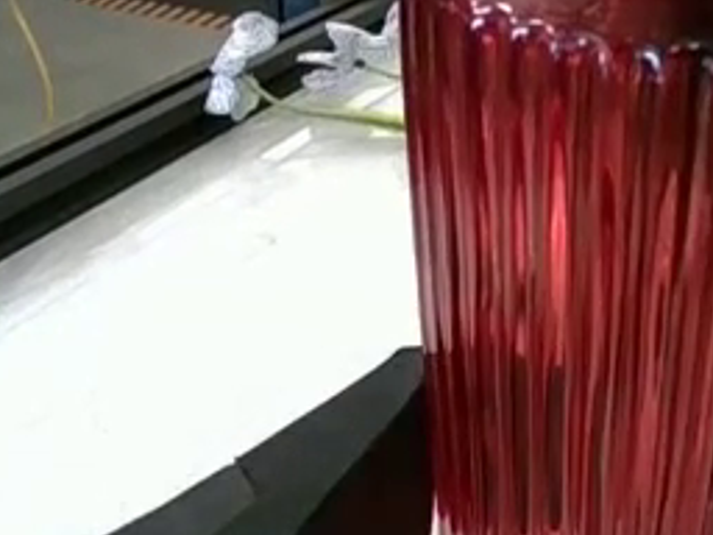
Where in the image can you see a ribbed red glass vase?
(711, 282)

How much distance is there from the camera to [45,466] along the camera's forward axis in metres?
0.195

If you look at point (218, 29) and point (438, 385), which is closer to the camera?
point (438, 385)

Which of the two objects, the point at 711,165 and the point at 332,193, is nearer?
the point at 711,165

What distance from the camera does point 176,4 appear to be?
3.109m

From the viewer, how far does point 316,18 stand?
1.181 feet

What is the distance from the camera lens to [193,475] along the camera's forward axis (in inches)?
7.39

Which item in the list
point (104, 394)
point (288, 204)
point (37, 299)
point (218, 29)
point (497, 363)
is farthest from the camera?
point (218, 29)

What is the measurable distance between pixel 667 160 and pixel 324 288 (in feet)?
0.586

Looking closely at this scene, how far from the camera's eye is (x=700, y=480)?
2.93 inches

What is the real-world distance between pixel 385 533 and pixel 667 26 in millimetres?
52

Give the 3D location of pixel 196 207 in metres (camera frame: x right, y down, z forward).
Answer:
(-0.045, -0.018, 0.277)

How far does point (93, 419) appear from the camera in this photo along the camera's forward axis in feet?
0.672

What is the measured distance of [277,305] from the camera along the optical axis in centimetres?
23.2

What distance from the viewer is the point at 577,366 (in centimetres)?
7.3

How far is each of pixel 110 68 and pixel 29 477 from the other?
262.9 centimetres

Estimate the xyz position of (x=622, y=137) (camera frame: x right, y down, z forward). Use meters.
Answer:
(0.019, -0.009, 0.061)

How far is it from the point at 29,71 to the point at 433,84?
111.05 inches
